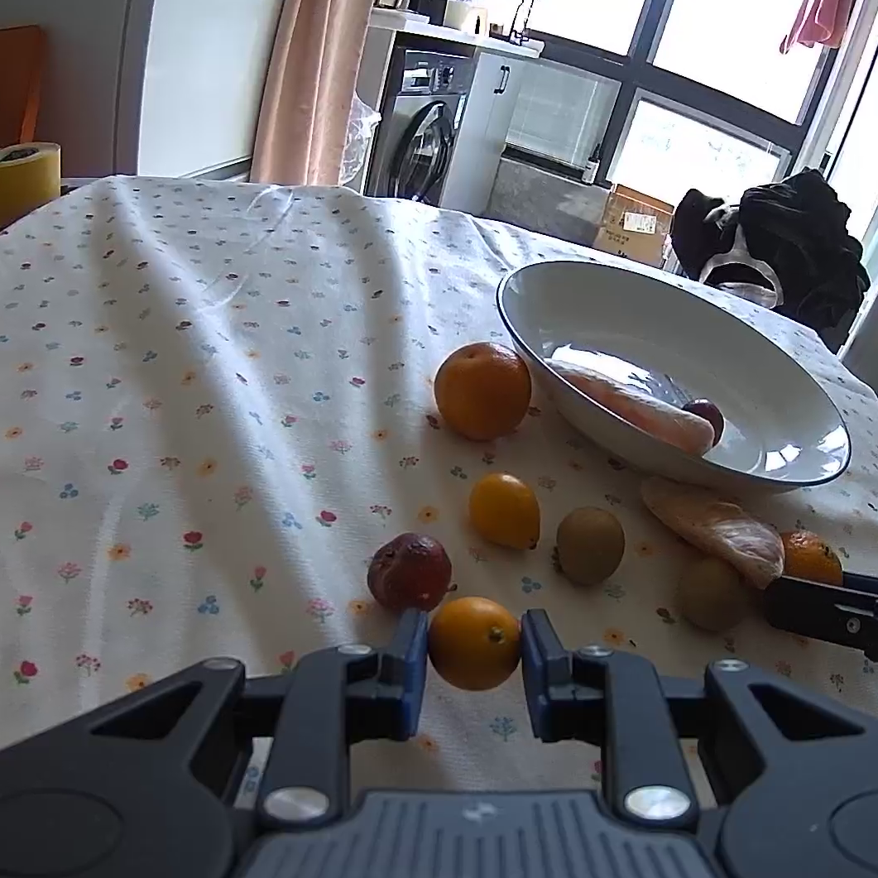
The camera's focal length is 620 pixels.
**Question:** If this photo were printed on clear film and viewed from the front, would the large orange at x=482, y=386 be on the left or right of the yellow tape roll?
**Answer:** right

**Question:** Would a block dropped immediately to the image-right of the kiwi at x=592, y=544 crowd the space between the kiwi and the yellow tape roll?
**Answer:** no

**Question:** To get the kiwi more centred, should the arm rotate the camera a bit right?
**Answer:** yes

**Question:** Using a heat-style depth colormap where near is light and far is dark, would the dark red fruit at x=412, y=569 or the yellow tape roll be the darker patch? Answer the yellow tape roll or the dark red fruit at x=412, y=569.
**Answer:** the yellow tape roll

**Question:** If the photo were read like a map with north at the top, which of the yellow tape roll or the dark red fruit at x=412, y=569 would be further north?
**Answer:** the yellow tape roll

